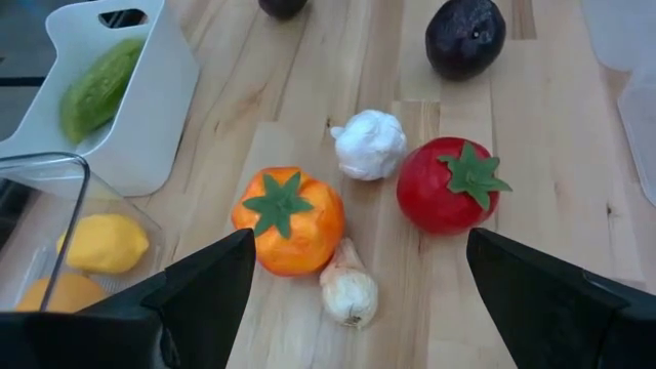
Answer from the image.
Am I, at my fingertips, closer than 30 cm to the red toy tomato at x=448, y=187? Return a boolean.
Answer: true
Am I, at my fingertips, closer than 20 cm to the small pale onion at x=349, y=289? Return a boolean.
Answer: true
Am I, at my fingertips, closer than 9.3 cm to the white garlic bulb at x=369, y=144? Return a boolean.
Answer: false
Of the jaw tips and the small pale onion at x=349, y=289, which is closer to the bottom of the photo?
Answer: the small pale onion at x=349, y=289
